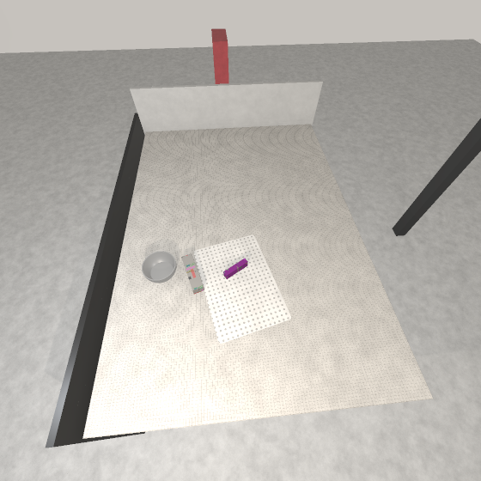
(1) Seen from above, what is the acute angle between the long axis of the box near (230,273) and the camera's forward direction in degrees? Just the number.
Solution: 53
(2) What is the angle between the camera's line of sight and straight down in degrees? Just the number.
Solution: 35
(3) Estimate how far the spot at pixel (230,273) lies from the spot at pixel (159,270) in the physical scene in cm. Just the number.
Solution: 30.2
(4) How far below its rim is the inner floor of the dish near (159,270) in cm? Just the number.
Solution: 5.3
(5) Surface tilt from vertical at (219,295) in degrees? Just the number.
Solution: 90
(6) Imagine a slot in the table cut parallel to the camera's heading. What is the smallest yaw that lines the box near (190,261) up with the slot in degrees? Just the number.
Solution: 23
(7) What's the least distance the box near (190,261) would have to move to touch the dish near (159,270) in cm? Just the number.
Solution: 2.7
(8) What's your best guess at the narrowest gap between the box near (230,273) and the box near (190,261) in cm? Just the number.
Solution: 9.3
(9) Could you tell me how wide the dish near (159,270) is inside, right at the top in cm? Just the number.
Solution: 12.7
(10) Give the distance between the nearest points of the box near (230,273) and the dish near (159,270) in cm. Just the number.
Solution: 19.1
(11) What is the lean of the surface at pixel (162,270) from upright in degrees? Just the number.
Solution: 90
